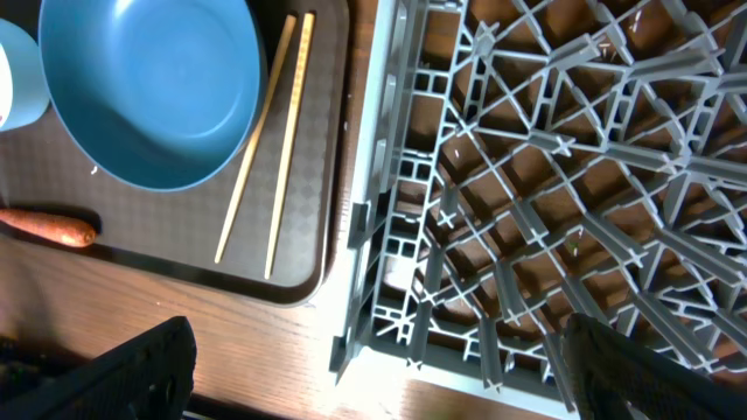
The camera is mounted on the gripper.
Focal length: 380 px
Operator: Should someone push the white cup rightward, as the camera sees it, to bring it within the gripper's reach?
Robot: yes
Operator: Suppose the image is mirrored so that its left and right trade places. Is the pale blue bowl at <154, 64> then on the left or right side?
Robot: right
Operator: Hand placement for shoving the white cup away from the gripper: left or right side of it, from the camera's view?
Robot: right
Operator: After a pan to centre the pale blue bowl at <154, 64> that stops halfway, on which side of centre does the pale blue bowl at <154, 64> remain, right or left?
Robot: left
